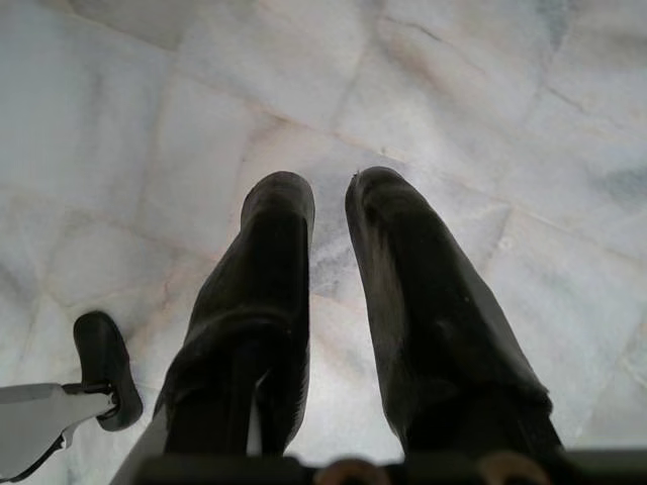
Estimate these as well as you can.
The spot at pixel (x=481, y=188) is at a depth of 672 mm.
The distance from the camera to the spot at pixel (x=92, y=224) comes out to 656 mm.
Of the pair the spot at pixel (x=130, y=331) and the spot at pixel (x=521, y=432), the one farther out is the spot at pixel (x=130, y=331).
The spot at pixel (x=551, y=270) sits 687 mm from the camera.
Taking depth into account, the spot at pixel (x=92, y=224) and the spot at pixel (x=481, y=188) are 637 mm apart.
